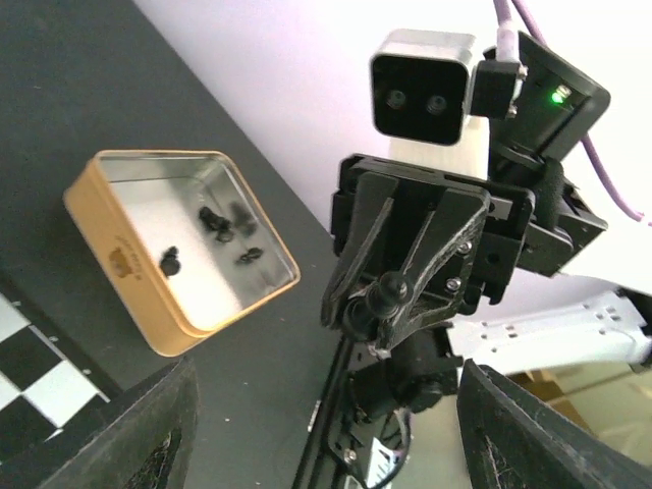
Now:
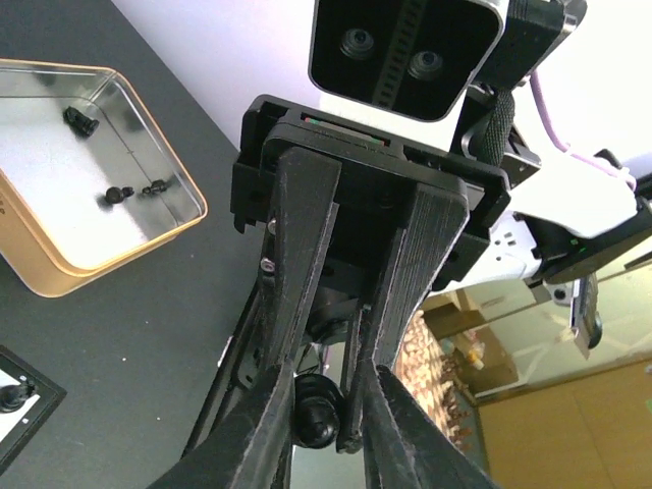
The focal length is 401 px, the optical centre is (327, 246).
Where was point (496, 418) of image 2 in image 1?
out of view
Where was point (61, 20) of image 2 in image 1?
[177, 116]
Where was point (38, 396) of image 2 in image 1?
hidden
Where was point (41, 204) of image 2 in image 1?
hidden
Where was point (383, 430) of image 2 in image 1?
on the gripper
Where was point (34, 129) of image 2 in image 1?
[157, 207]
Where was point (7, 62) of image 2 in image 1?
[148, 154]
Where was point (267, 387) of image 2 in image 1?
on the gripper
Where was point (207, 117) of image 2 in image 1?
[289, 190]
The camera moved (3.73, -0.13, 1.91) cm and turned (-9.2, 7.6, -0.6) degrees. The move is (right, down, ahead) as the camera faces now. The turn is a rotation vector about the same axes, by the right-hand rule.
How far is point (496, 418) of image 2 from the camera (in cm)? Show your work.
In image 1: out of view, so can't triangulate
Depth ≈ 324.1 cm
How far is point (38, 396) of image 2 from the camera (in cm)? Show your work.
In image 1: hidden, so can't triangulate
Depth ≈ 27.1 cm
